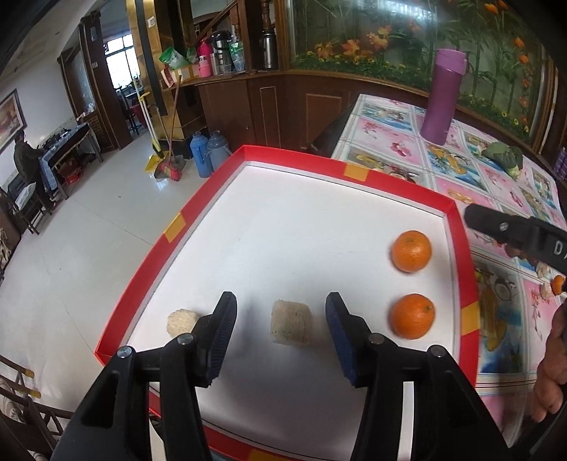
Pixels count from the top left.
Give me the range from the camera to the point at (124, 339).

0.125 m

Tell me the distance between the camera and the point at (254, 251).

0.179 m

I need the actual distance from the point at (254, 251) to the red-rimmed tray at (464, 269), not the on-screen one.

0.193 m

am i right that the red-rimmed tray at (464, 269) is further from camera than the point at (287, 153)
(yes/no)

no

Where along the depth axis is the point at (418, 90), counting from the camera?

0.827 m

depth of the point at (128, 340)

0.129 m

